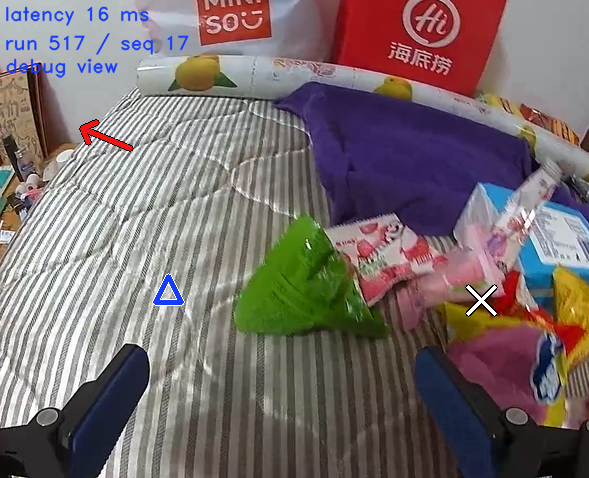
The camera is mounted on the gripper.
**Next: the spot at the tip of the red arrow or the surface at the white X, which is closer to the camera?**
The surface at the white X.

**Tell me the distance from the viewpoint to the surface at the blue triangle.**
185mm.

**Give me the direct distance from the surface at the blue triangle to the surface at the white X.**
188mm.

